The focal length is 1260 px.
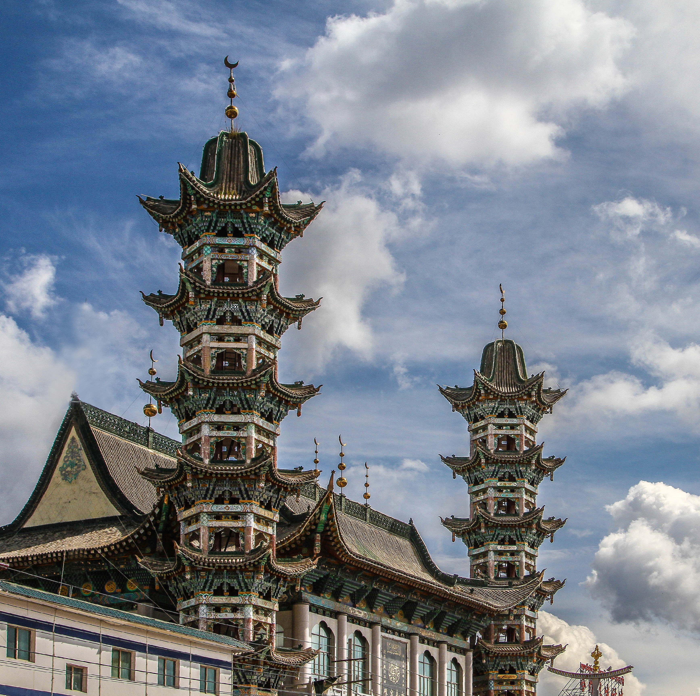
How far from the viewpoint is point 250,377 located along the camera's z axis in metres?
58.6

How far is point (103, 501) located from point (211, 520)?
7.01 m

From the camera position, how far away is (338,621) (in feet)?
204

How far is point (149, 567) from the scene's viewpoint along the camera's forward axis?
181 ft

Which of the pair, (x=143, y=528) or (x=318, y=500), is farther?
(x=318, y=500)

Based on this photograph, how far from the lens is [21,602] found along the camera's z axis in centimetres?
4075

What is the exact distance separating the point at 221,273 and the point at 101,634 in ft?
76.1

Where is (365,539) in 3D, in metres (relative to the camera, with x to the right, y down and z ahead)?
(0.91, 11.18, 73.38)

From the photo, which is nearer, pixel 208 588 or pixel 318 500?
pixel 208 588

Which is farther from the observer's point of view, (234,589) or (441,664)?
(441,664)

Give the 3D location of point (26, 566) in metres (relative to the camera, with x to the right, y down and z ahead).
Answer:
(-14.69, 9.91, 57.03)

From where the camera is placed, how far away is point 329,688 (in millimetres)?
59875

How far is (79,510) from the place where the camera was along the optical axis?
202 ft

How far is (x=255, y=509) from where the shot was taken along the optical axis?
187ft

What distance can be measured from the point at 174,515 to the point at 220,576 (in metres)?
4.50

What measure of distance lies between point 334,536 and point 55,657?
63.5ft

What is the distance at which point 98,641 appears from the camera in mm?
43781

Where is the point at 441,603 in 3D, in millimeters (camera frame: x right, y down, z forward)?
(5059, 14192, 69875)

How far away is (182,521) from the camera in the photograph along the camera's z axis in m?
57.6

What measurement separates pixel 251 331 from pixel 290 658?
15.5 metres

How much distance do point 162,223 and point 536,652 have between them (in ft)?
116
